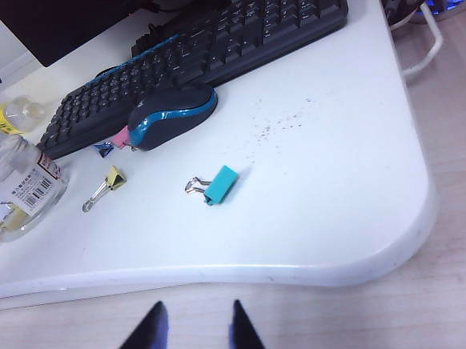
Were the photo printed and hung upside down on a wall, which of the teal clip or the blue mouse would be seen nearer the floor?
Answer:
The blue mouse
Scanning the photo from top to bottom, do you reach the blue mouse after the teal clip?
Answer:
No
